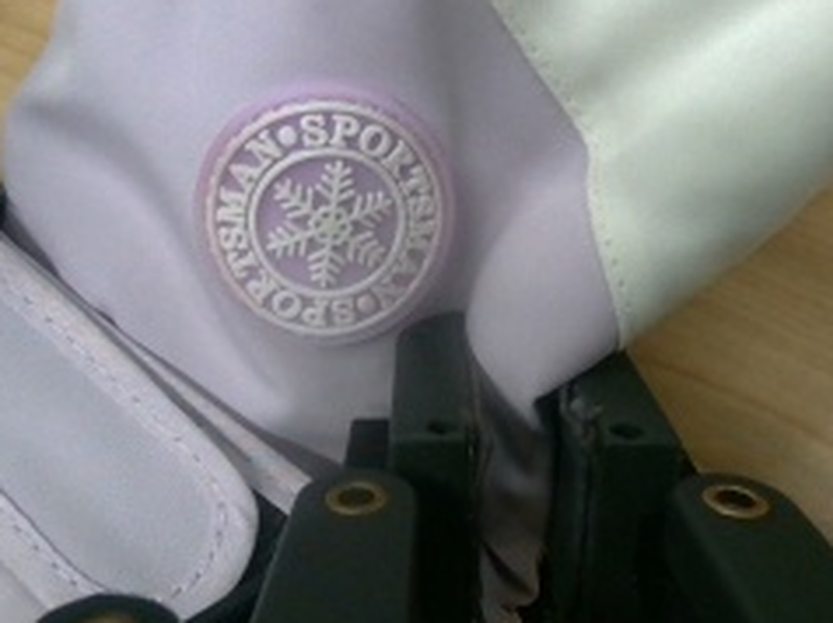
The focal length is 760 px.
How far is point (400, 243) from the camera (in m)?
0.083
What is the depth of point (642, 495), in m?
0.077
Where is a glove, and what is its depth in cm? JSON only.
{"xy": [362, 127], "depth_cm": 7.8}
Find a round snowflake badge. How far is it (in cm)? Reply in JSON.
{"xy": [327, 180], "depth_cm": 8.0}
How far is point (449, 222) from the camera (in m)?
0.084
